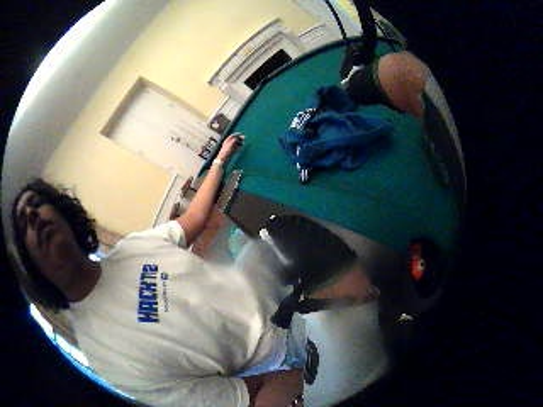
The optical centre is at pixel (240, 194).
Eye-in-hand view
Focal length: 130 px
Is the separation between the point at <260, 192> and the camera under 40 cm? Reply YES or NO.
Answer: YES.
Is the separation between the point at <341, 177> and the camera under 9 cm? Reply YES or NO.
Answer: NO.
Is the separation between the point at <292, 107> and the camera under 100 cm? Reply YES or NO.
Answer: YES.
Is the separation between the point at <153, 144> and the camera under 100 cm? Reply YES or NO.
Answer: NO.
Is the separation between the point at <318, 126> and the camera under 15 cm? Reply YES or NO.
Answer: NO.
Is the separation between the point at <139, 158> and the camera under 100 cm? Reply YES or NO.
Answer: NO.
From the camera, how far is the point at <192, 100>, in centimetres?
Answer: 212.6 cm.
